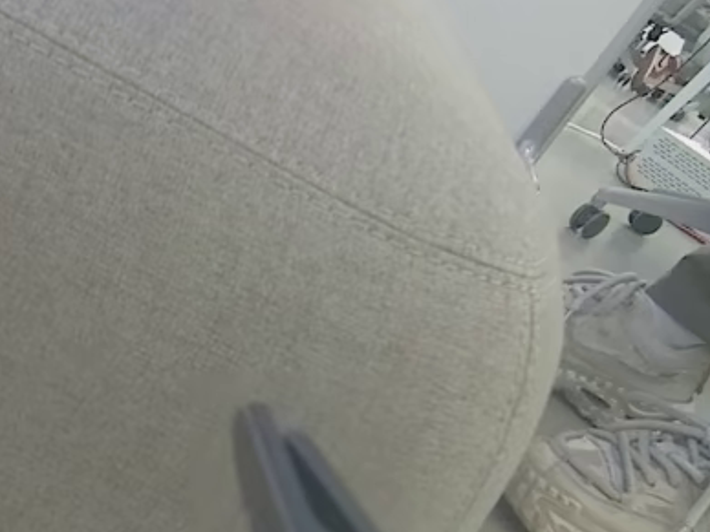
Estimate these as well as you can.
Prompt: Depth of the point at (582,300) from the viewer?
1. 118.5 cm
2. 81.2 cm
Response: 1.

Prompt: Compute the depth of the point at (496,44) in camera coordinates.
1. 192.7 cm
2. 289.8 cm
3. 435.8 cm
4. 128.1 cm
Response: 1.

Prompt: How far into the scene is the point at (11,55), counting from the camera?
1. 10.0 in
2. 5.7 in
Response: 1.

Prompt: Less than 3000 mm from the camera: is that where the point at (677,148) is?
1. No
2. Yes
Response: 2.

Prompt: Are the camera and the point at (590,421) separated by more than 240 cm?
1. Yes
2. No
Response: 2.

